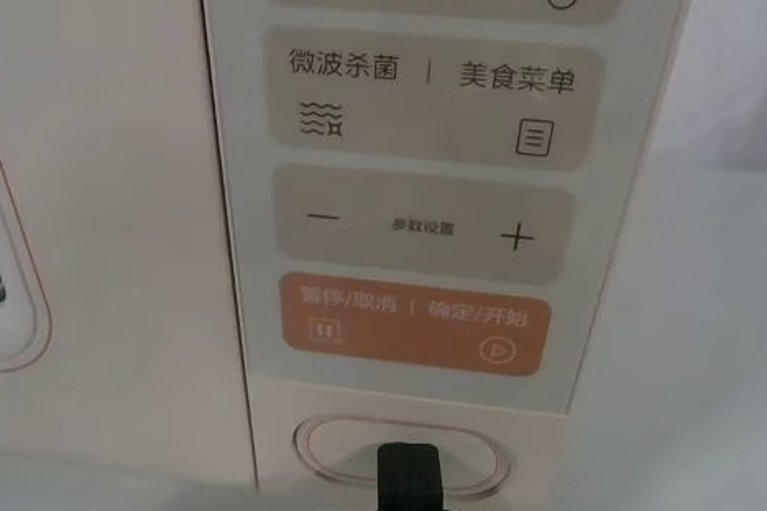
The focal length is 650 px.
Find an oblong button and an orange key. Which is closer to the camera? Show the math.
Oblong button: at (357, 449), depth ≈ 17.0 cm
Orange key: at (409, 319), depth ≈ 14.2 cm
Comparison: 14.2 < 17.0
Answer: orange key
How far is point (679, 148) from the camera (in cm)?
47.4
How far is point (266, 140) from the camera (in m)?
0.123
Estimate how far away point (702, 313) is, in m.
0.289
